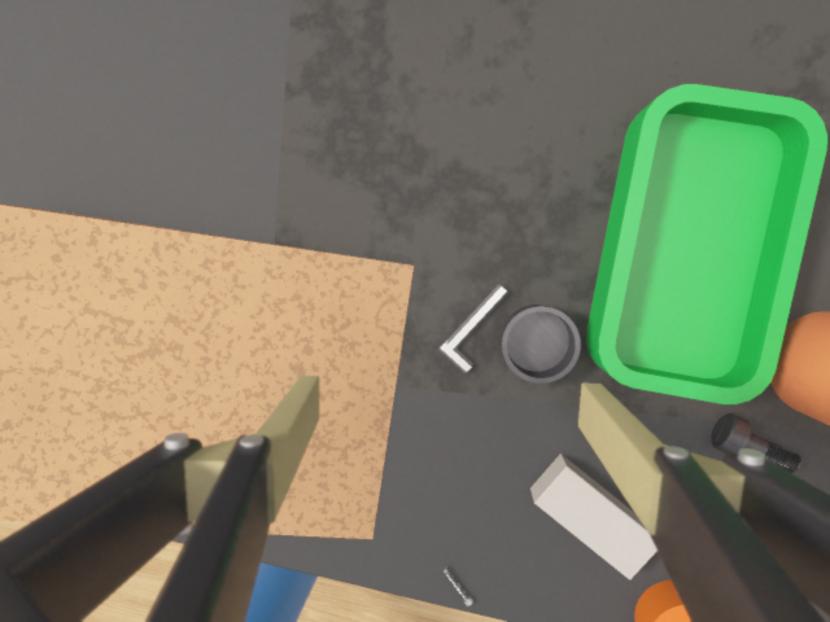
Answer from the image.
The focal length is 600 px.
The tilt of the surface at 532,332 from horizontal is 0 deg.
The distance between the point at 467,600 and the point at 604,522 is 3.4 inches.
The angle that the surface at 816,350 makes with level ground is 90 deg.
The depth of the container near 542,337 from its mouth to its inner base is 0.6 inches.
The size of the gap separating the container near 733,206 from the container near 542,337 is 0.3 inches.
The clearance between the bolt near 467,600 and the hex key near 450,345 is 4.1 inches.
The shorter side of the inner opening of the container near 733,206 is 2.5 inches.
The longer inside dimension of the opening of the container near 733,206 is 4.8 inches.
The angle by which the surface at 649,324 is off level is 0 deg.
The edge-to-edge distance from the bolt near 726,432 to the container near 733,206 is 0.4 inches.
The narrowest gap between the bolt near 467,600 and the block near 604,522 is 2.4 inches.
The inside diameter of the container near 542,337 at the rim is 1.3 inches.
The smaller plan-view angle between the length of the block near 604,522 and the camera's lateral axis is 39 deg.
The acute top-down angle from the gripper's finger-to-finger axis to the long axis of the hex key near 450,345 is 50 deg.
